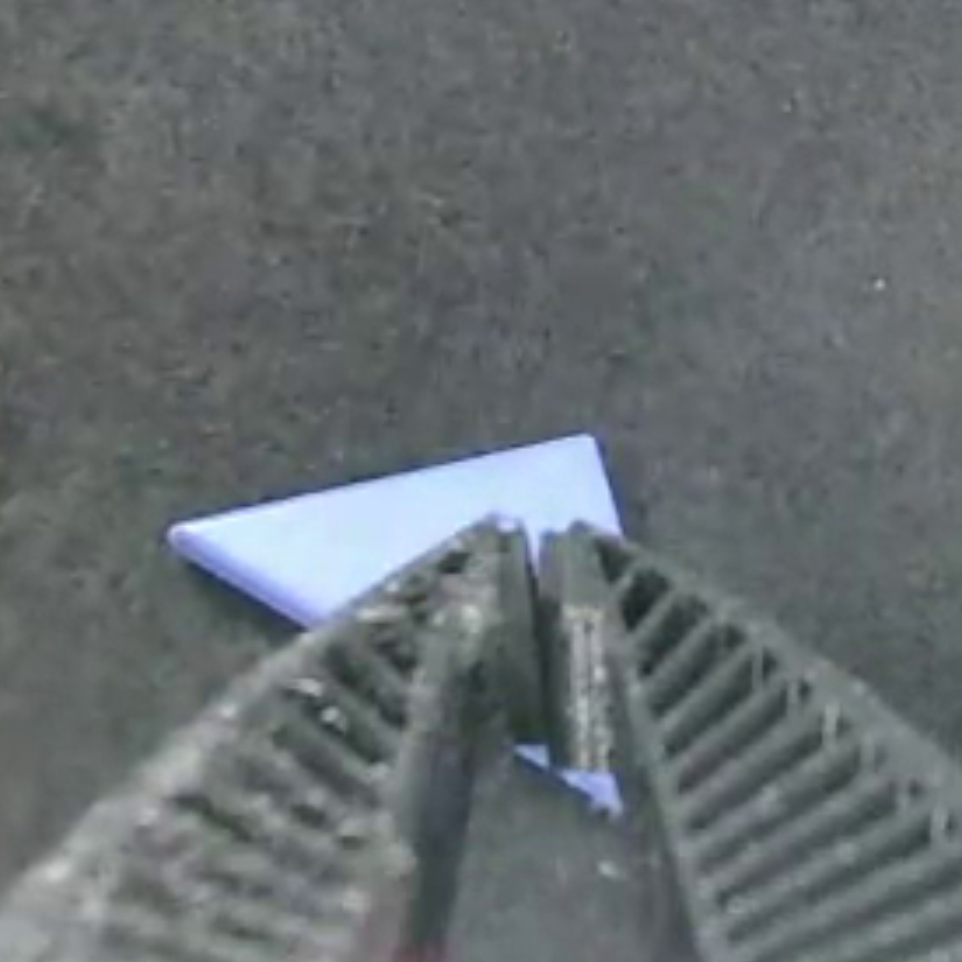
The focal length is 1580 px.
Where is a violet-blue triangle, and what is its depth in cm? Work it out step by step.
Location: (393, 519)
Edge pixels: (213, 580), (609, 491)
Apparent size = sqrt((609 - 213)^2 + (580 - 491)^2) = 406 px
True size: about 4.4 cm
Depth = focal length * true size / apparent size = 1580 * 4.4 / 406 = 17.1 cm
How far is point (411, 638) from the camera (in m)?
0.120
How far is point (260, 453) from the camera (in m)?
0.183
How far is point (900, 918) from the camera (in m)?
0.091
